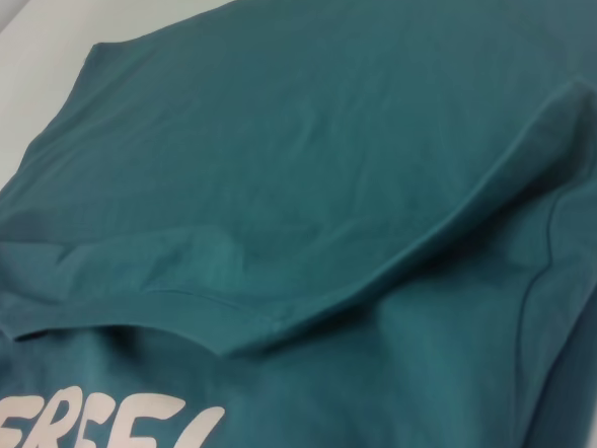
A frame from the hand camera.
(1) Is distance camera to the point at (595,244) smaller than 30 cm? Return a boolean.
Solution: True
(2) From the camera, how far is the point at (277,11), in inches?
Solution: Estimated at 21.3 in.
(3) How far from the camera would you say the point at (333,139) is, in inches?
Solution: 14.8 in or so.
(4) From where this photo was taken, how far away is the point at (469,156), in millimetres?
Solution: Maybe 313 mm.
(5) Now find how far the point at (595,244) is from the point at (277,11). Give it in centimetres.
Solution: That's roughly 37.8 cm.
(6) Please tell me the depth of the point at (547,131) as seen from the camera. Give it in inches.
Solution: Its depth is about 11.0 in.
